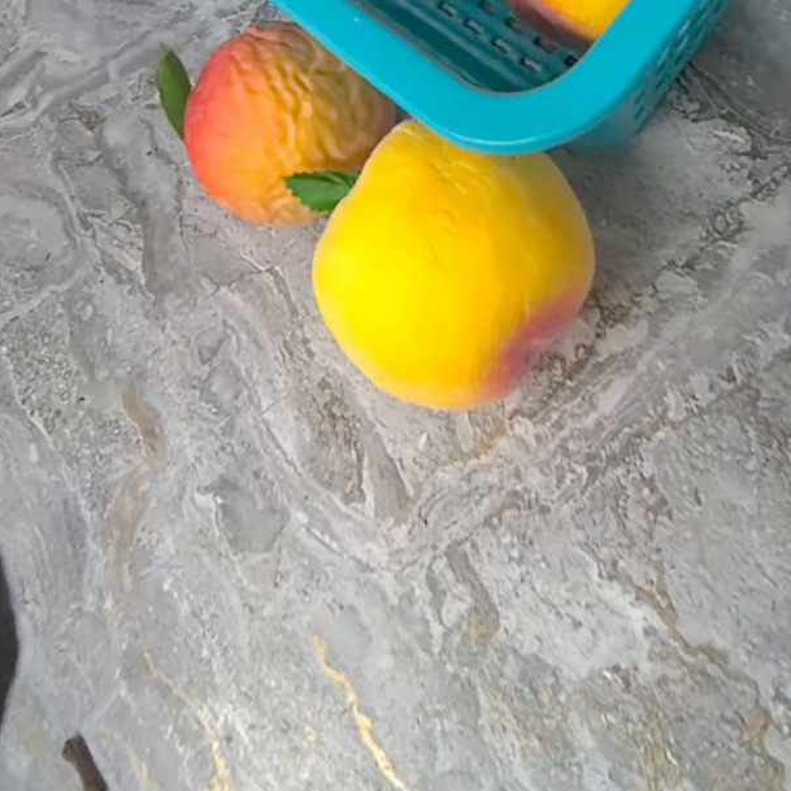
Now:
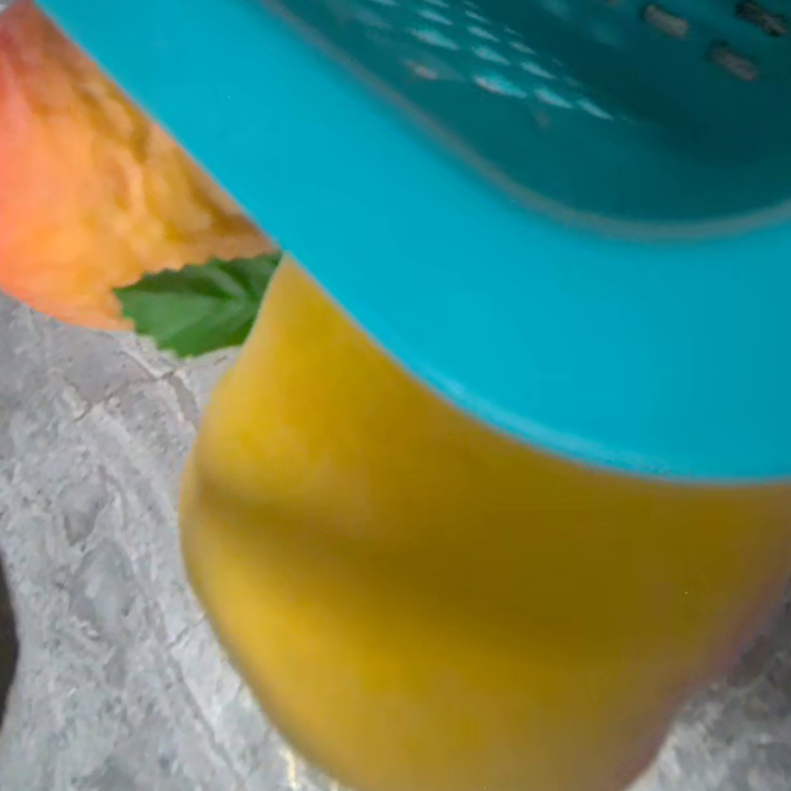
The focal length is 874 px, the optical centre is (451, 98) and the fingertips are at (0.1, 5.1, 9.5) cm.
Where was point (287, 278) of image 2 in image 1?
[389, 142]
